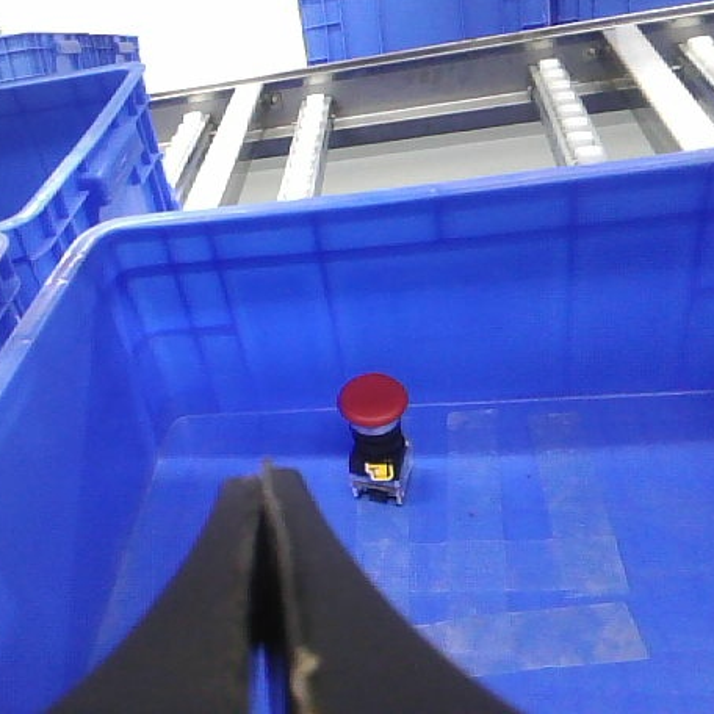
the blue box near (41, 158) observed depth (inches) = 32.3
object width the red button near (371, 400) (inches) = 1.5
